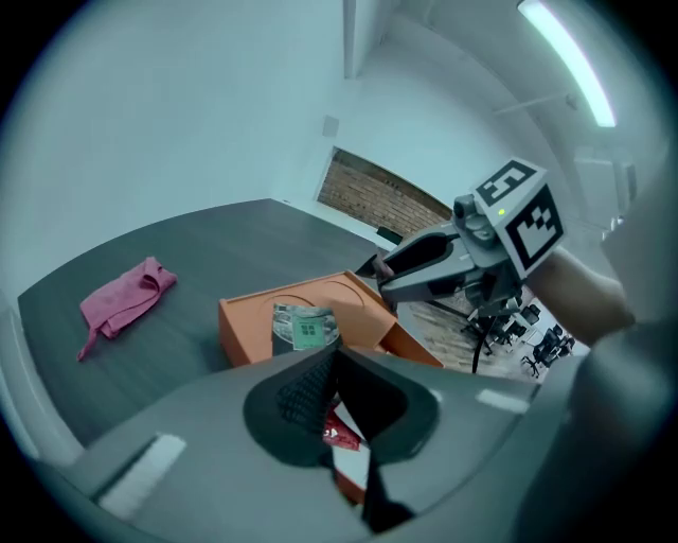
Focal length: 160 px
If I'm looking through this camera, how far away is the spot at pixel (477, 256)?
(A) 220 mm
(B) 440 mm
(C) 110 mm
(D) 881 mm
C
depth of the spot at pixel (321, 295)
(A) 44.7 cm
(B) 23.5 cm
B
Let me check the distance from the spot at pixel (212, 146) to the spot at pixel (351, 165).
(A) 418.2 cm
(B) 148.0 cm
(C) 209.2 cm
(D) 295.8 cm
B
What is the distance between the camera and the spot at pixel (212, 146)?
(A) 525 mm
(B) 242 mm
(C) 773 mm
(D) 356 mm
D
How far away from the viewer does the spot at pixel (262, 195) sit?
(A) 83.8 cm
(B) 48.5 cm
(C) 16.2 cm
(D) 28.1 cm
A
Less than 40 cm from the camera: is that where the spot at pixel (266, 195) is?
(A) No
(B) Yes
A
